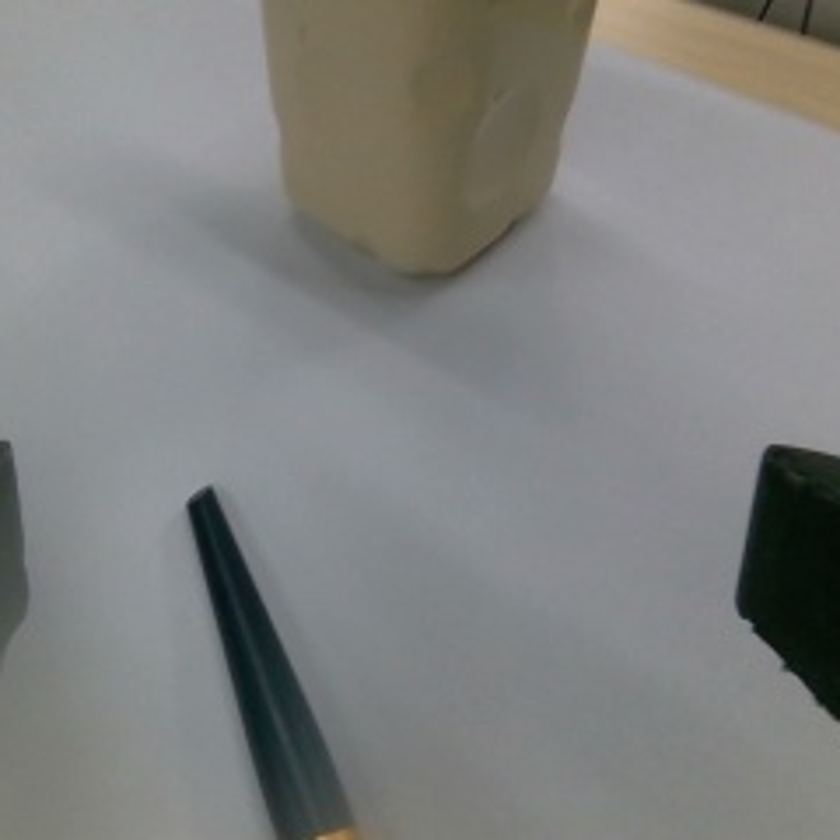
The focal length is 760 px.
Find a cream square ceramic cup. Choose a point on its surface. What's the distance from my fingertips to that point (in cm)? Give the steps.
Where the fingertips would meet: at (370, 463), depth: about 11.2 cm
Cream square ceramic cup: at (421, 85), depth: about 19.9 cm
Ahead = object depth - fingertip depth = 19.9 - 11.2 = 8.7 cm
Right of the fingertips: about 2.0 cm
Down from the fingertips: about -9.4 cm
Total distance = sqrt(ahead^2 + right^2 + down^2) = sqrt(8.7^2 + 2.0^2 + (-9.4)^2) = 13.0 cm
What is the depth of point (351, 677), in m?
0.19
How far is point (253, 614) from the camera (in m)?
0.19
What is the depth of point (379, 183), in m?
0.23
